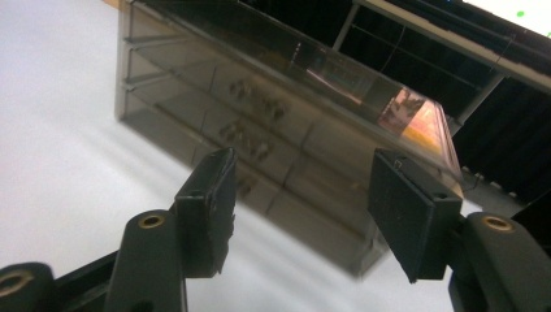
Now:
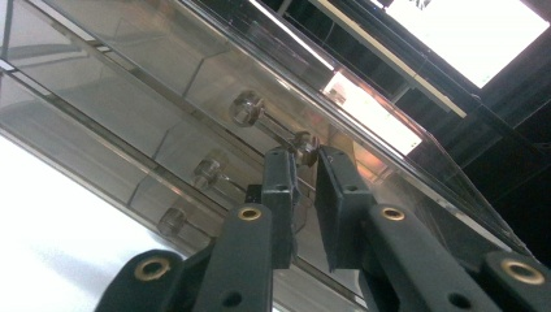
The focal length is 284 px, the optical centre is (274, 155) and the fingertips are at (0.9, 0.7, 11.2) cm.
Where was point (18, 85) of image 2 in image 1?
[136, 98]
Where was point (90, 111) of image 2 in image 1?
[175, 111]
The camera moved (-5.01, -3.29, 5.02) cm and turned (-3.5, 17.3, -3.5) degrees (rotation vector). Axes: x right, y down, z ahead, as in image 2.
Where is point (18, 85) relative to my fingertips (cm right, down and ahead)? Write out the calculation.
In image 1: (136, 98)
Lens distortion: small
With the camera's turn undone = (136, 98) rotated by (3.5, -17.3, 3.5) degrees = (9, 50)
Shift in y = 50 - 85 = -35 px
Pixels from centre = 50 - 155 = -105 px
Depth = (focal length · move down - pixels from centre · move ahead) / shift = (284 · (-3.29) - (-105) · 5.02) / (-35) = (-934.36 - (-527.1)) / (-35) = -407.26 / (-35) = 11.6 cm
Right of the camera = (x - centre x) · depth / focal length = (18 - 274) · 11.6 / 284 = -10.5 cm
Down from the camera = (y - centre y) · depth / focal length = (85 - 155) · 11.6 / 284 = -2.9 cm
Offset = (right, down, depth) - fingertips = (-10.5, -2.9, 11.6) - (0.9, 0.7, 11.2) = (-11.4, -3.6, 0.4) cm
Between the fingers? no
